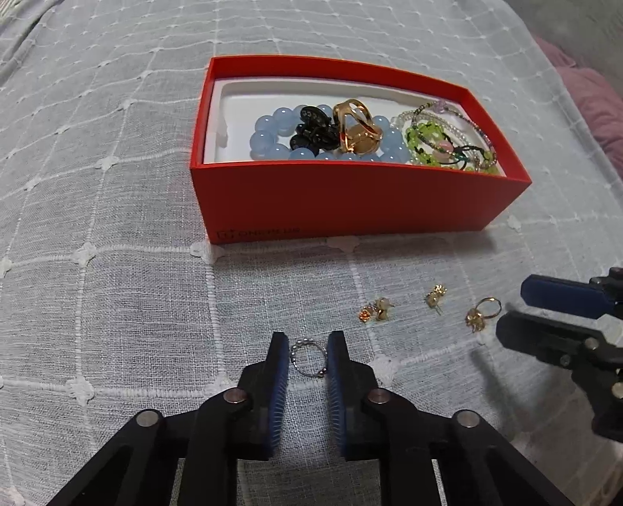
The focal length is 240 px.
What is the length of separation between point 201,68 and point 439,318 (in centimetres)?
29.3

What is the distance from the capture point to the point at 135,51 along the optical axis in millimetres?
237

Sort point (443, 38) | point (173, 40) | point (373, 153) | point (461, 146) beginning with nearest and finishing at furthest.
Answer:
point (373, 153)
point (461, 146)
point (173, 40)
point (443, 38)

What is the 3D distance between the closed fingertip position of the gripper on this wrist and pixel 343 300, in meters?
0.023

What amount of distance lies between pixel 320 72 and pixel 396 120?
0.055 m

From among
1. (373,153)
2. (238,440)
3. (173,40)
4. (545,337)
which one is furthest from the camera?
(173,40)

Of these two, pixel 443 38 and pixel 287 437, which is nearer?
pixel 287 437

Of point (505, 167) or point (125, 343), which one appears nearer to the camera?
point (125, 343)

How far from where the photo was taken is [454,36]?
0.429 m

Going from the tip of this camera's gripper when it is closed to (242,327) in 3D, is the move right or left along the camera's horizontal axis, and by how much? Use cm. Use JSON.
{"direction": "left", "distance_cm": 3.1}

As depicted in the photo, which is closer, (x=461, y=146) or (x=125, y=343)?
(x=125, y=343)

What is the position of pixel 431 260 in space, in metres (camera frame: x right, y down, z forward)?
(0.070, 0.000, 0.158)

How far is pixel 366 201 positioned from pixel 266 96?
3.35 inches

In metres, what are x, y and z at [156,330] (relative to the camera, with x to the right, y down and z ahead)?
(-0.070, 0.031, 0.113)

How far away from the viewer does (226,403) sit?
7.2 centimetres

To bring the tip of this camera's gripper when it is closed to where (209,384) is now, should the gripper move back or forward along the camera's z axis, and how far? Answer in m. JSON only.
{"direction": "back", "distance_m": 0.023}

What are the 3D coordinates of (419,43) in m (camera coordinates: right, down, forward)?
(0.200, -0.403, 0.384)

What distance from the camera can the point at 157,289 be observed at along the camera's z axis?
0.398 feet

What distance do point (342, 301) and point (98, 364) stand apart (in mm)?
123

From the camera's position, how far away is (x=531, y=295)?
0.128m

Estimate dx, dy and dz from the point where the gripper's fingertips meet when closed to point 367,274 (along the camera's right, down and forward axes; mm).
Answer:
(29, -28, 15)

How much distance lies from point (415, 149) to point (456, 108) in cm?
7.3

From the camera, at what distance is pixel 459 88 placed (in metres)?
0.160

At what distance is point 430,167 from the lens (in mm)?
111

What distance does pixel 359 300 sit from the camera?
13.8 centimetres

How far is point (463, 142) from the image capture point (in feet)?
0.523

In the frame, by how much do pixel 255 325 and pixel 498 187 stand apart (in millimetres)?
146
